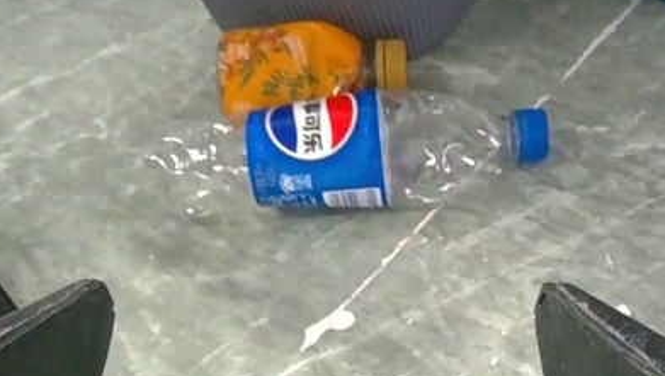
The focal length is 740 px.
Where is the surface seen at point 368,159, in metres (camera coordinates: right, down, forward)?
(0.020, -0.016, 0.411)

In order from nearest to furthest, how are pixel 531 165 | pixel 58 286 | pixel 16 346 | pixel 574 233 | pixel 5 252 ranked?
pixel 16 346 < pixel 574 233 < pixel 531 165 < pixel 58 286 < pixel 5 252

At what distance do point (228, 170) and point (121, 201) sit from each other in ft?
0.35

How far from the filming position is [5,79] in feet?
2.04

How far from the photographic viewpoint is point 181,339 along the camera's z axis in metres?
0.42

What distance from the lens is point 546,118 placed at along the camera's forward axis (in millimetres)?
411

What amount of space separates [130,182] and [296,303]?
0.17 metres

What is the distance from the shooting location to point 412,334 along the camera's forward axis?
386mm

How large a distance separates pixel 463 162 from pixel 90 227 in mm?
250

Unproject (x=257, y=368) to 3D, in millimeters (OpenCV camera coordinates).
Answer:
(-40, 98, 400)

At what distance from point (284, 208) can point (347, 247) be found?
0.05 metres

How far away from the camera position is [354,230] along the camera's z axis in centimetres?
43.4

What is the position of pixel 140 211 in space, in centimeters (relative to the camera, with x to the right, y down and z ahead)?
(-12.6, 1.6, 49.0)

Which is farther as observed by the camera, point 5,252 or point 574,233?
point 5,252

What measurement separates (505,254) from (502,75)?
0.13 meters

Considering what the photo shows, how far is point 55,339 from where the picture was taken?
124mm

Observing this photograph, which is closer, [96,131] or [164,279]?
[164,279]

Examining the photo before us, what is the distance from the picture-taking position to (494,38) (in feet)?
1.62

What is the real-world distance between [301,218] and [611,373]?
35.1cm

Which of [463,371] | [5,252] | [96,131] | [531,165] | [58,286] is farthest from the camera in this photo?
[96,131]

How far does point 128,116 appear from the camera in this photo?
1.800 ft

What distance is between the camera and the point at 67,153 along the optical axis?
1.784ft
